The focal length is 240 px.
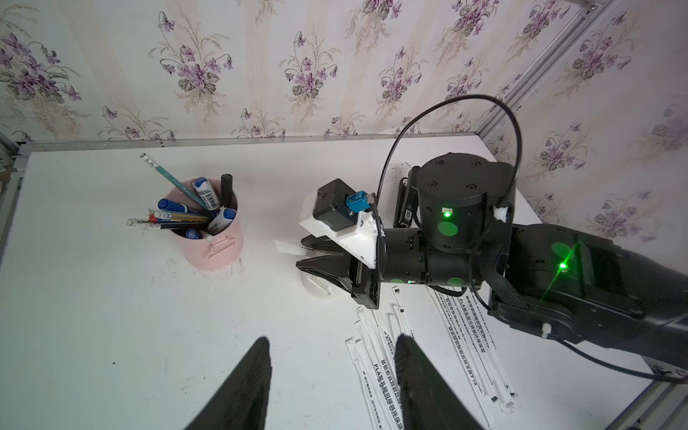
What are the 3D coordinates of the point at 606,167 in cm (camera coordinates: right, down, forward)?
(67.8, -10.5, 61.3)

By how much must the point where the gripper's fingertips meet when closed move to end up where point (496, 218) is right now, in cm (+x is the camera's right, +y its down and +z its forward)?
(12.3, -4.5, 9.3)

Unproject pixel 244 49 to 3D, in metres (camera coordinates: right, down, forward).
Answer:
(-0.170, -0.273, 0.433)

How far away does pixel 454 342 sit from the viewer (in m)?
0.446

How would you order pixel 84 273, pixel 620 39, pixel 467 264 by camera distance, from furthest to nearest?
pixel 620 39
pixel 84 273
pixel 467 264

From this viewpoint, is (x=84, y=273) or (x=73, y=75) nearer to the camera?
(x=84, y=273)

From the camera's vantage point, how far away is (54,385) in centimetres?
28.6

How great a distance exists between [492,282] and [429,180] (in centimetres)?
9.8

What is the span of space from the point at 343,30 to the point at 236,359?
0.561m

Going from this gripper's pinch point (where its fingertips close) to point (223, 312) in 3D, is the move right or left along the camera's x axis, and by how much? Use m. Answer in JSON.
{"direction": "left", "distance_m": 0.178}

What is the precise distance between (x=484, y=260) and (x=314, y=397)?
11.85 inches

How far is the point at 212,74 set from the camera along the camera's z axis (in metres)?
0.447

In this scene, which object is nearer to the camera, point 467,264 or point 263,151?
point 467,264

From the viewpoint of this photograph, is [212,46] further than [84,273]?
Yes

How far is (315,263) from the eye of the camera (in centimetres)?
28.4

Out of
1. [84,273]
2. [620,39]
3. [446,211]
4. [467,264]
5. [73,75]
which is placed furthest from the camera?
[620,39]

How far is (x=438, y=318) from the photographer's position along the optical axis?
0.463 meters

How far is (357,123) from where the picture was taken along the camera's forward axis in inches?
26.11

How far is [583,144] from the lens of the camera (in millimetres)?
647

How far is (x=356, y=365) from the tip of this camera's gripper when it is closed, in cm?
33.9

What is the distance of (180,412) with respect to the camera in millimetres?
305

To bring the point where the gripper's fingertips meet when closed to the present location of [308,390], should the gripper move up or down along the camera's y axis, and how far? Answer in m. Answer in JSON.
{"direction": "down", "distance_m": 0.193}

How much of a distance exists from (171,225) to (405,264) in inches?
10.53

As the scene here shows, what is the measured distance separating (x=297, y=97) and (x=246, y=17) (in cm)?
16.6

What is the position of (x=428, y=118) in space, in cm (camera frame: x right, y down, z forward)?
(27.5, -27.1, 75.0)

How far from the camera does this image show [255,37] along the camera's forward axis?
0.425 m

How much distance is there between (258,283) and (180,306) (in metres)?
0.113
